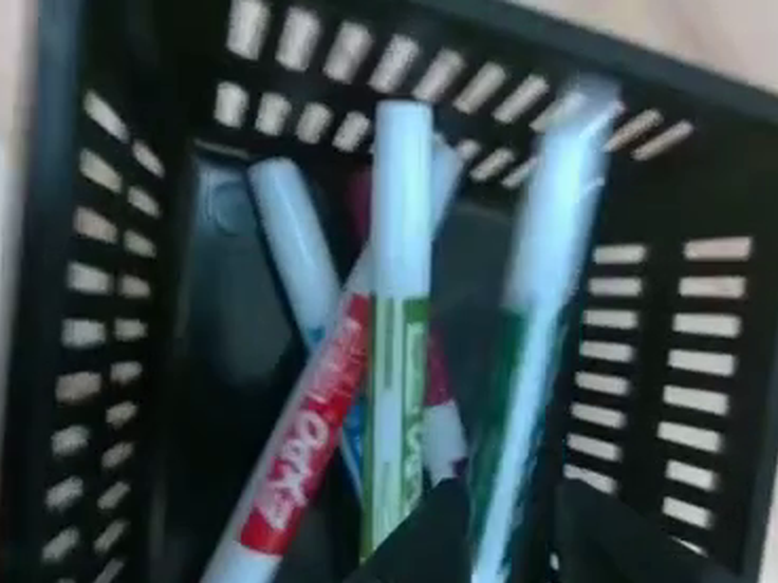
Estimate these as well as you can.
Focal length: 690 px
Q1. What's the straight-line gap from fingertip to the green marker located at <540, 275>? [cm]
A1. 3.8 cm in a straight line.

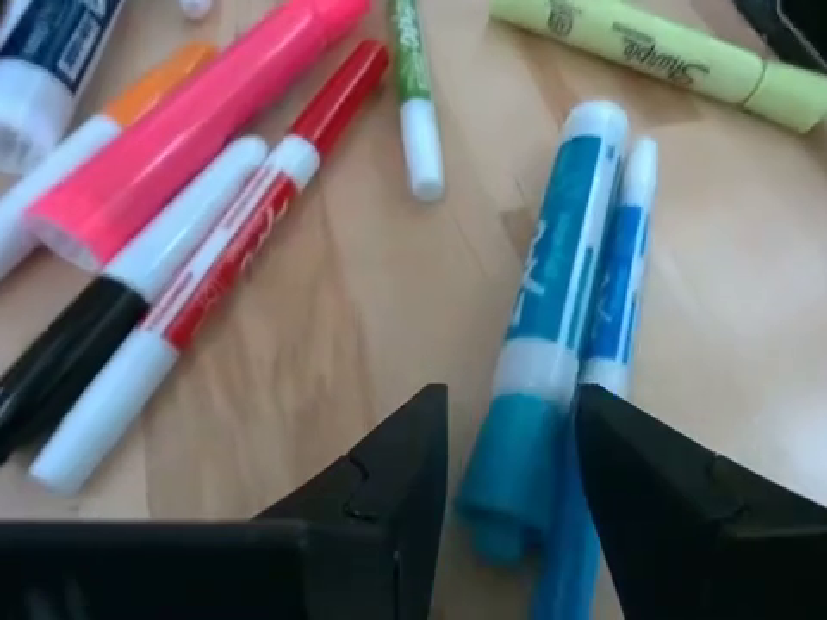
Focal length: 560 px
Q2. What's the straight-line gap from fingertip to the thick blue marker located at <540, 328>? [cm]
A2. 1.8 cm in a straight line.

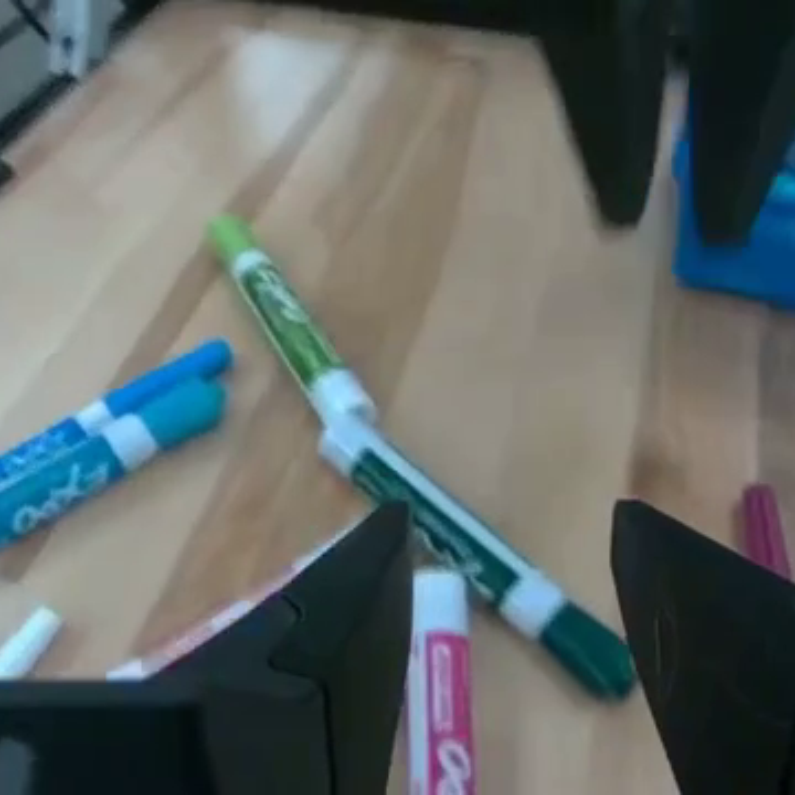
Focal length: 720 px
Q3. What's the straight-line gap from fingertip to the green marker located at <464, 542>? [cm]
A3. 10.5 cm in a straight line.

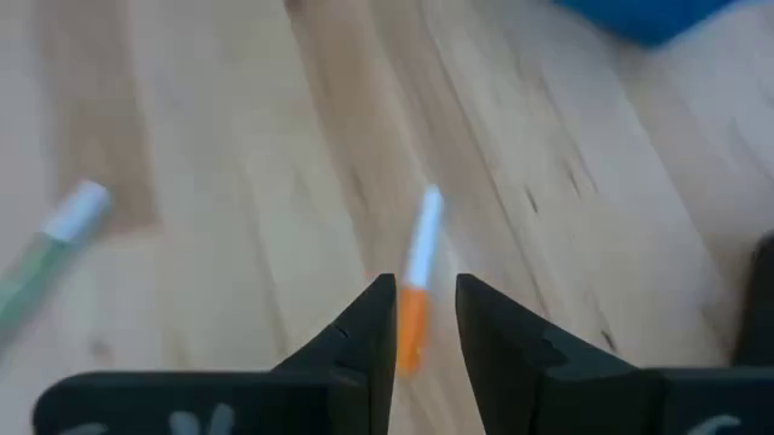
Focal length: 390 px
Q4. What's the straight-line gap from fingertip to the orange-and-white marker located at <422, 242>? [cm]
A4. 7.5 cm in a straight line.

